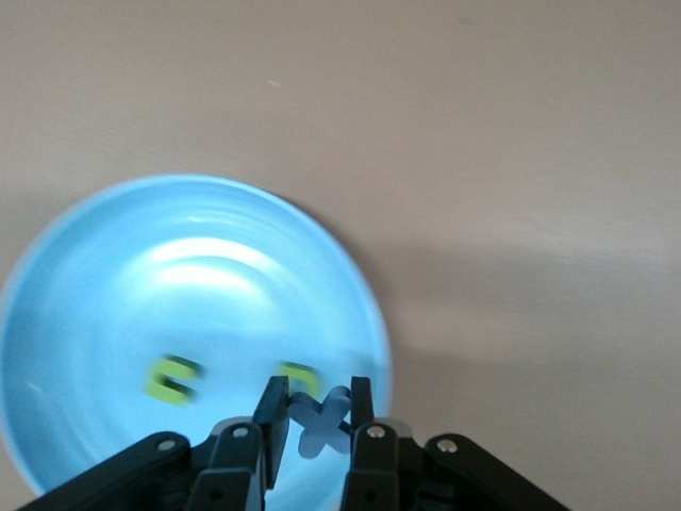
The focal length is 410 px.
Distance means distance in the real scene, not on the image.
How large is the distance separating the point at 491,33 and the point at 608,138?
0.087 metres

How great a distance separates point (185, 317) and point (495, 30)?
0.231 meters

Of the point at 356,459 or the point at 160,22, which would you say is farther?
the point at 160,22

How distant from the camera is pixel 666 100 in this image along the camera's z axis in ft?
0.736

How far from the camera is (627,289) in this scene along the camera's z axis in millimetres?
228

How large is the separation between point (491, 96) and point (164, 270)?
7.97 inches

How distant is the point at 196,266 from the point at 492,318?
0.166 m

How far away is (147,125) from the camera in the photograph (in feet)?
0.745

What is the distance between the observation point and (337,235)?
228mm

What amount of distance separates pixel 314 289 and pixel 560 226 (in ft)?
0.459

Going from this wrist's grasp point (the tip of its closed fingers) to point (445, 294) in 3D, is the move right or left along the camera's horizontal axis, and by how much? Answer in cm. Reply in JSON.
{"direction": "right", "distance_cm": 6.7}

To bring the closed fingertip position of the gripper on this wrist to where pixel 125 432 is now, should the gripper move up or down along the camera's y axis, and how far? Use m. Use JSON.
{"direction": "down", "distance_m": 0.034}

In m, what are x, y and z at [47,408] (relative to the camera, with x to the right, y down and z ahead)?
(-0.158, 0.079, 0.218)

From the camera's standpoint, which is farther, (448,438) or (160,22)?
(160,22)

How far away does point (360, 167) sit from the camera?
22.7cm

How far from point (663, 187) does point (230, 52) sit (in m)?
0.250

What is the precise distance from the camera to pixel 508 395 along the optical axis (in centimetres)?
23.1

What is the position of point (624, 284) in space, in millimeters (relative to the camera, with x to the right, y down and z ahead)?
(156, 14, 228)

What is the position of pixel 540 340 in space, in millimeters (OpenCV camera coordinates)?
(110, 45, 230)

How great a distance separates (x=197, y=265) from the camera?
224 millimetres

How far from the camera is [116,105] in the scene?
0.744 ft

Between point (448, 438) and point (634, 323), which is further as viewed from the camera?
point (634, 323)

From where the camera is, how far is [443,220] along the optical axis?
0.228 metres

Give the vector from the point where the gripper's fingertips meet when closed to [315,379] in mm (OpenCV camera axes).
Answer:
(-5, 2, 58)

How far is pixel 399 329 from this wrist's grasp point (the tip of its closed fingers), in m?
0.081
